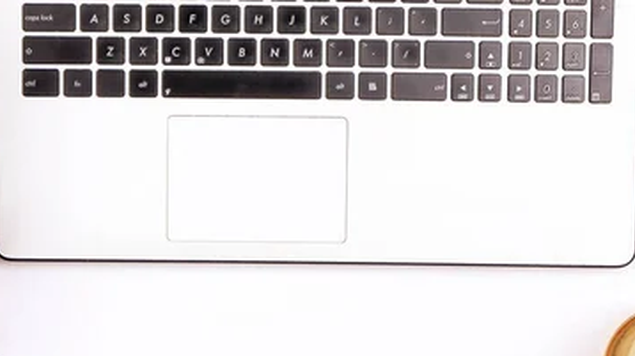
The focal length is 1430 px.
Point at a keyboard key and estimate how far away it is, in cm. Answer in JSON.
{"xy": [243, 84], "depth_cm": 81.4}
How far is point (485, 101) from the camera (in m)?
0.817
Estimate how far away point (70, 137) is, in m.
0.817
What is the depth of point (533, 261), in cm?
83.4
